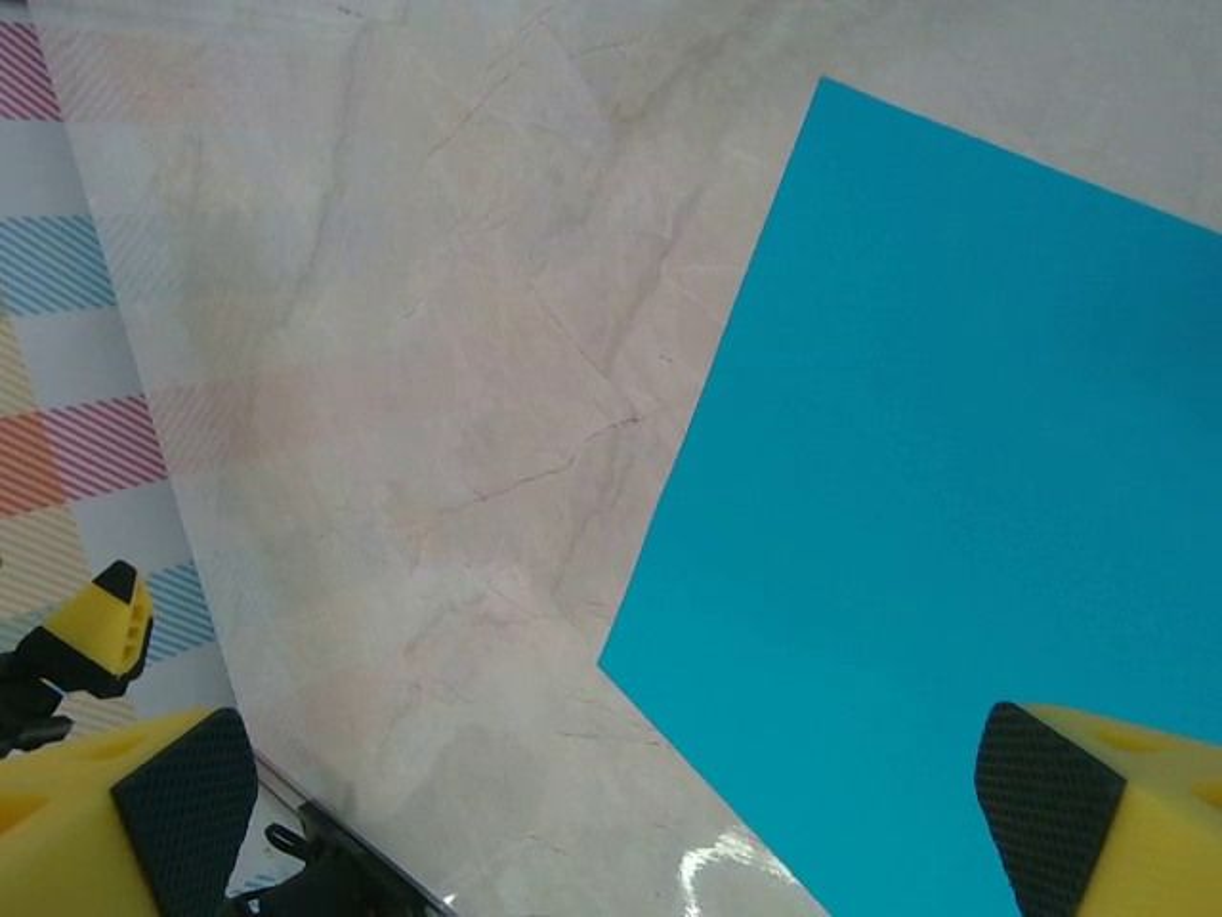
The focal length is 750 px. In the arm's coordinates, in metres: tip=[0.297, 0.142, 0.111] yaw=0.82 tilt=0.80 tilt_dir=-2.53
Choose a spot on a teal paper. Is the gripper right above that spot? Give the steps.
Teal paper: at (940, 507)
Spot straight below the gripper: (949, 516)
Offset right in the image ≈ -0.002 m
Offset up in the image ≈ 0.002 m
Image right, in the arm's axes = (cos(yaw), sin(yaw)) = (cos(0.82), sin(0.82)) = (0.682, 0.731)
Image up, in the arm's axes = (-sin(yaw), cos(yaw)) = (-0.731, 0.682)
Move = offset right * image right + offset up * image up = -0.002 * (0.682, 0.731) + 0.002 * (-0.731, 0.682) = (-0.003, 0.000) m
Goal = tip + move = (0.297, 0.142) + (-0.003, 0.000) = (0.294, 0.142) m
Length of the move = sqrt((-0.003)^2 + 0.000^2) = 0.003 m
Lined up (within 0.02 m)? 0.003 < 0.02, so yes
